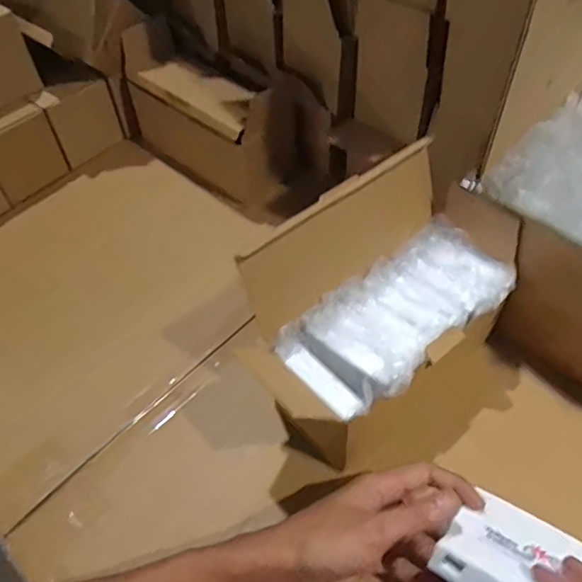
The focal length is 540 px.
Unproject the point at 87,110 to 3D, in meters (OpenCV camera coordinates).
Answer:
(-0.270, -0.240, 0.714)

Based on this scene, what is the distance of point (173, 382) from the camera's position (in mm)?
526

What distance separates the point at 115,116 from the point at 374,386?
1.829ft

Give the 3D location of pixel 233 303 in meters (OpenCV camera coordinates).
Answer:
(-0.062, 0.013, 0.579)

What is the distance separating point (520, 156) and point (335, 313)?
21.2 cm

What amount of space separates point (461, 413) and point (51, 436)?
37.4 cm

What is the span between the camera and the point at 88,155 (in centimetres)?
77.3

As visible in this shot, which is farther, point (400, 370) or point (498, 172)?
point (498, 172)

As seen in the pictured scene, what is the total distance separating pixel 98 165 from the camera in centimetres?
73.2

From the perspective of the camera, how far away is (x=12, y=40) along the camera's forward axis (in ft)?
2.050

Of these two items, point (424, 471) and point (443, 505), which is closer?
point (443, 505)

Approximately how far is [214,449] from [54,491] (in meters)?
0.139

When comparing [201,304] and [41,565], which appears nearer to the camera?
[41,565]

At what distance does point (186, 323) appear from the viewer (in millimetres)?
569

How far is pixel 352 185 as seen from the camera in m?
0.432

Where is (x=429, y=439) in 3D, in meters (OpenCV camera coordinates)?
(0.123, 0.132, 0.478)

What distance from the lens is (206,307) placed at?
0.581 m

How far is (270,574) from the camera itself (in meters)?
0.339

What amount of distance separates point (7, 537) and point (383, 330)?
34.7cm

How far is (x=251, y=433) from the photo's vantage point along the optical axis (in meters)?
0.485

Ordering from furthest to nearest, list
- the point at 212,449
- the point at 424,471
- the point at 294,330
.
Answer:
1. the point at 212,449
2. the point at 294,330
3. the point at 424,471

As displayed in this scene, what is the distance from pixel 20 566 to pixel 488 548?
1.149ft

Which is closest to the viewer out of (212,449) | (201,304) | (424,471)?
(424,471)
